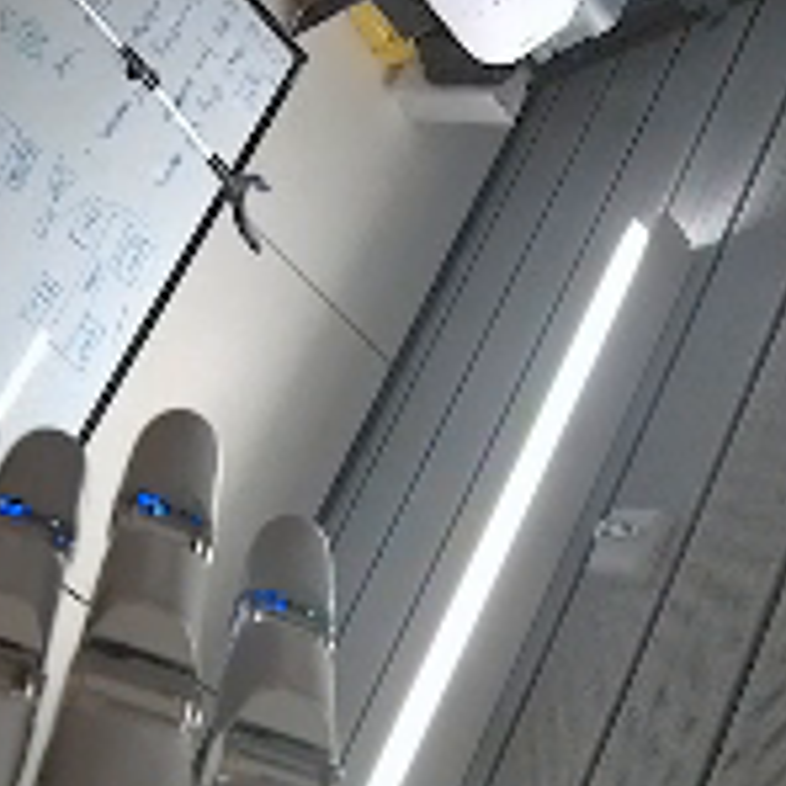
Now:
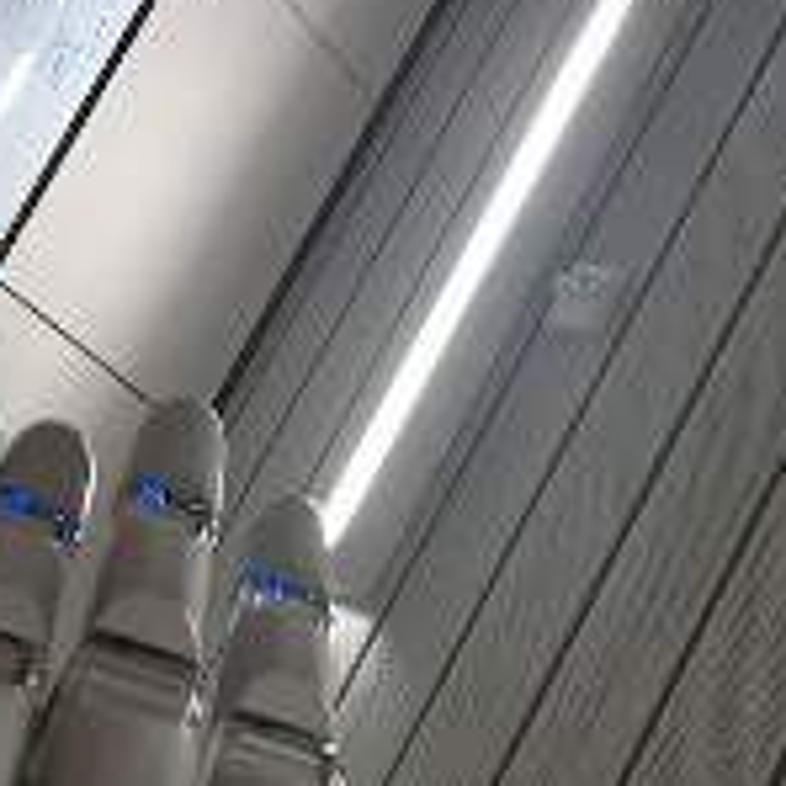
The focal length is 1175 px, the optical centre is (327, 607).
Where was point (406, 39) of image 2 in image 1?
[416, 302]
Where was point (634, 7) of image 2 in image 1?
[645, 262]
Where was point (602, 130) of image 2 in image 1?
[625, 377]
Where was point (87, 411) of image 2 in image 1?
hidden
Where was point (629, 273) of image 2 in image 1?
[671, 515]
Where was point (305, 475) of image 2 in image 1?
[345, 736]
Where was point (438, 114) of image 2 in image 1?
[453, 370]
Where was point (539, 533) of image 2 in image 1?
out of view
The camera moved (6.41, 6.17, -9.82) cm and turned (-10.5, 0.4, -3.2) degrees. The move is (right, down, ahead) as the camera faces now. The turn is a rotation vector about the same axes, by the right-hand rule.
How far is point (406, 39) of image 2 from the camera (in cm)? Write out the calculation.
In image 1: (416, 302)
Lens distortion: small, but non-square pixels can throw off triangulation
Estimated depth ~ 286.0 cm
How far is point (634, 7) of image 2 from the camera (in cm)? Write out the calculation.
In image 1: (645, 262)
Lens distortion: small, but non-square pixels can throw off triangulation
Estimated depth ~ 223.1 cm
